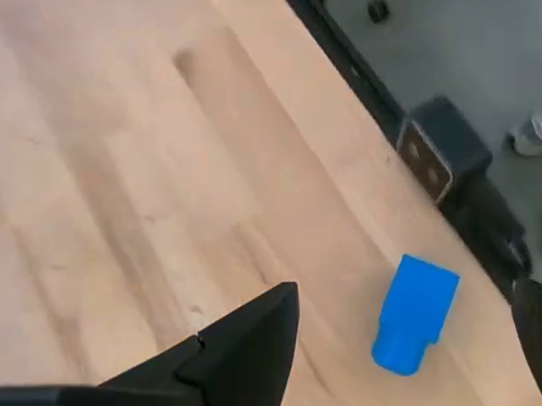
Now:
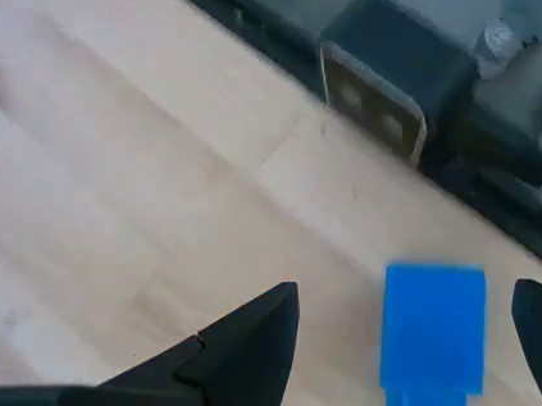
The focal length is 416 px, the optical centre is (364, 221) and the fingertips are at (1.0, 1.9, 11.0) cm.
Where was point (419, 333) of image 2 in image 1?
[410, 299]
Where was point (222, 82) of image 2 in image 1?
[331, 111]
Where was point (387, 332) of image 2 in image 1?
[390, 296]
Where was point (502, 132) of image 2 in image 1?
[495, 202]
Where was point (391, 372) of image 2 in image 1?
[386, 316]
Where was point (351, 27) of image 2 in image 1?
[428, 115]
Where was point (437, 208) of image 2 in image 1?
[443, 234]
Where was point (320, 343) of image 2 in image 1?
[343, 294]
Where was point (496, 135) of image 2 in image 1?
[491, 202]
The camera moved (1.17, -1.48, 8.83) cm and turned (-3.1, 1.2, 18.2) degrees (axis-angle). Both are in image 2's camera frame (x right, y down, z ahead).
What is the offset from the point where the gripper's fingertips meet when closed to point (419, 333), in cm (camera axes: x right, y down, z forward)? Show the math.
Same point in image 1: (410, 299)
Lens distortion: small
With the camera's turn undone = (410, 299) rotated by (3.1, -1.2, -18.2) degrees = (419, 259)
Shift in y = 259 − 333 = -74 px
Pixels from centre = 259 − 221 = 38 px
Depth = (focal length × move down − pixels from centre × move ahead) ÷ shift = (416 × (-1.48) − 38 × 8.83) ÷ (-74) = (-615.68 − 335.54) ÷ (-74) = -951.22 ÷ (-74) = 12.9 cm
Right of the camera = (x − centre x) × depth ÷ focal length = (419 − 364) × 12.9 ÷ 416 = 1.7 cm
Down from the camera = (y − centre y) × depth ÷ focal length = (333 − 221) × 12.9 ÷ 416 = 3.5 cm
From the fingertips = (right, down, depth) − fingertips = (1.7, 3.5, 12.9) − (1.0, 1.9, 11.0) = (0.7, 1.6, 1.9) cm
Between the fingers? no
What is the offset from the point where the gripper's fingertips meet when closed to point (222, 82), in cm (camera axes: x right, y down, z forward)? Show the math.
Same point in image 1: (331, 111)
Lens distortion: small
With the camera's turn undone = (331, 111) rotated by (3.1, -1.2, -18.2) degrees = (285, 104)
Shift in x = 285 − 222 = 63 px
Pixels from centre = 285 − 364 = -79 px
Depth = (focal length × move right − pixels from centre × move ahead) ÷ shift = (416 × 1.17 − (-79) × 8.83) ÷ 63 = (486.72 − (-697.57)) ÷ 63 = 1184.29 ÷ 63 = 18.8 cm
Right of the camera = (x − centre x) × depth ÷ focal length = (222 − 364) × 18.8 ÷ 416 = -6.4 cm
Down from the camera = (y − centre y) × depth ÷ focal length = (82 − 221) × 18.8 ÷ 416 = -6.3 cm
From the fingertips = (right, down, depth) − fingertips = (-6.4, -6.3, 18.8) − (1.0, 1.9, 11.0) = (-7.4, -8.2, 7.8) cm
Between the fingers? no
